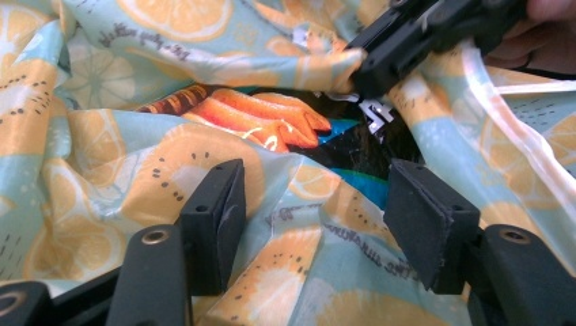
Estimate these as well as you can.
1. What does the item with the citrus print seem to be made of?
It seems to be made of thin, flexible fabric.
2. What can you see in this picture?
Black gripper fingers are close to a crumpled light blue fabric with a citrus print, which is open to show a shiny black item with orange and blue markings inside, while a hand is at the upper right with another black tool.
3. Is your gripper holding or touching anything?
Its fingers are apart and seem to be up against the patterned fabric, but they aren't clearly gripping anything.
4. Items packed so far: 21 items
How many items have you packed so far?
21 items
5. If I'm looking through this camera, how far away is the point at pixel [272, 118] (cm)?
Around 13.4 cm.
